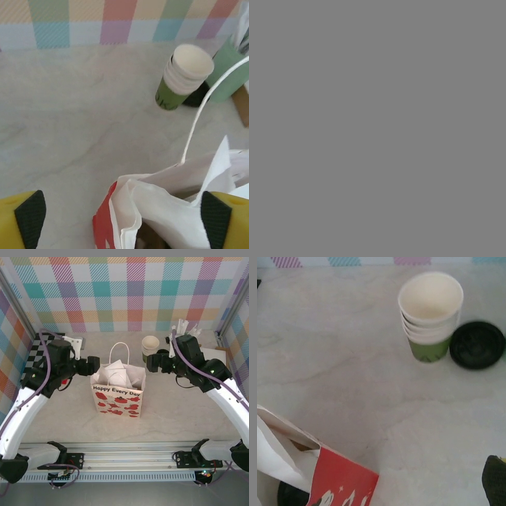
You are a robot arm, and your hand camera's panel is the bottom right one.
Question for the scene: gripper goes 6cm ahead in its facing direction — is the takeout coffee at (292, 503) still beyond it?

yep

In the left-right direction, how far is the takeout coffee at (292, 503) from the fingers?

8.8cm to the left

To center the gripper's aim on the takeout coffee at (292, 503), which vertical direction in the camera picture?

down

